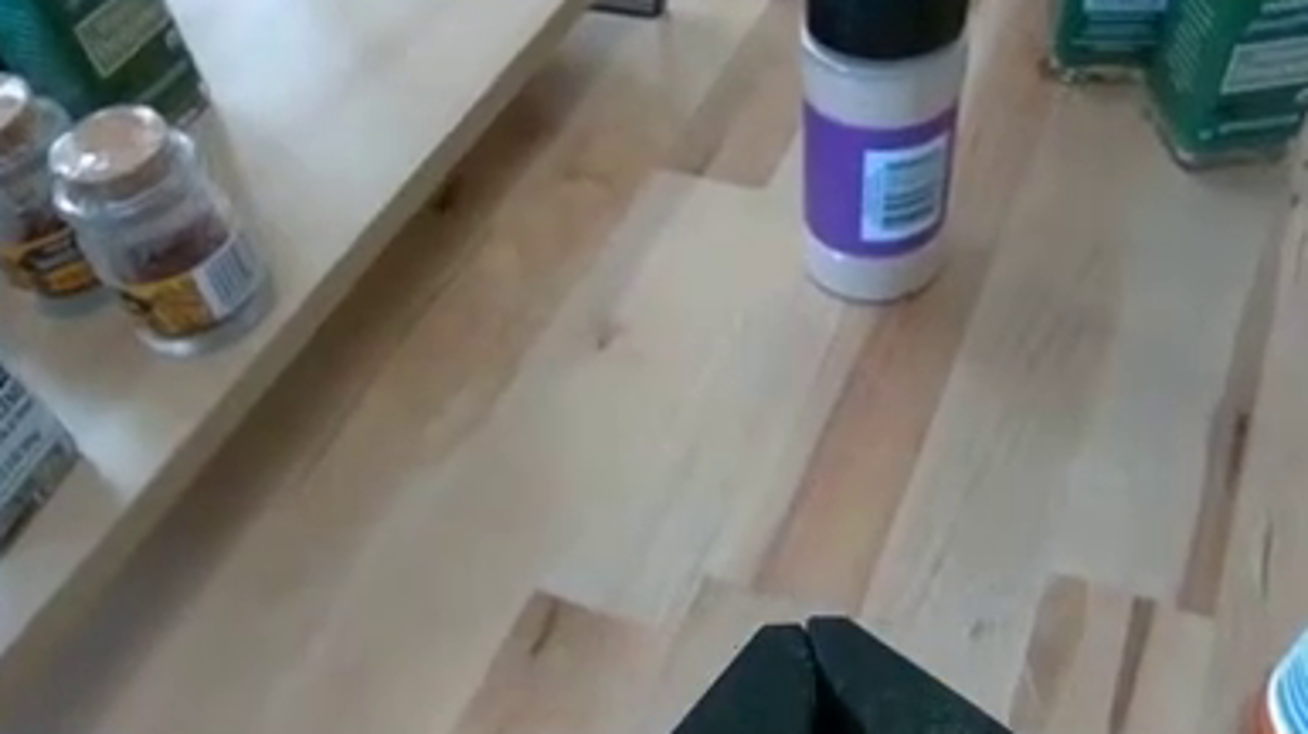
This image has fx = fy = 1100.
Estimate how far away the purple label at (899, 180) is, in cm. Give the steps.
Actual span ≈ 4.4 cm
Edge pixels: (808, 179), (951, 182)
Span in pixels = √((951 − 808)² + (182 − 179)²) = 143 px
Depth = focal length × actual span ÷ span in pixels = 1100 × 4.4 ÷ 143 = 33.8 cm
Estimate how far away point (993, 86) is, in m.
0.434
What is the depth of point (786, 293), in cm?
37.4
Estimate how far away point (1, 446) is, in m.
0.272
